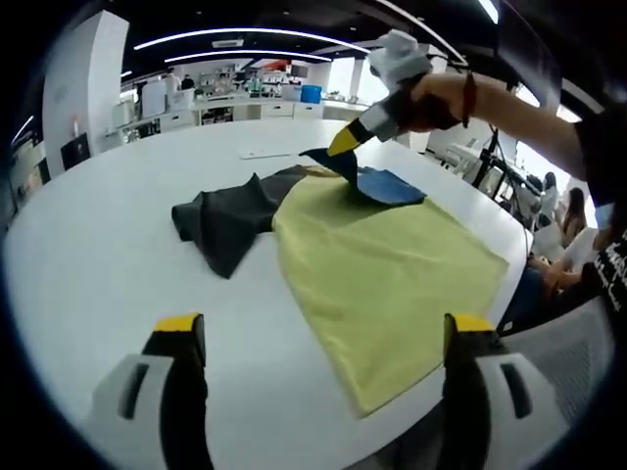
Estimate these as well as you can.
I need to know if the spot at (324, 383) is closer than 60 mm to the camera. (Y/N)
N
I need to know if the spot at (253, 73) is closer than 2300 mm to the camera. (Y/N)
N
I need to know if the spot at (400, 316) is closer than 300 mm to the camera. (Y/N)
Y
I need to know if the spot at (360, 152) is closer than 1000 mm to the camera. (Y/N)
Y
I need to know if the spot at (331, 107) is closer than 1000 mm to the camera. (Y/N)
N
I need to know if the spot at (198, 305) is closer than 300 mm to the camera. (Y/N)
Y
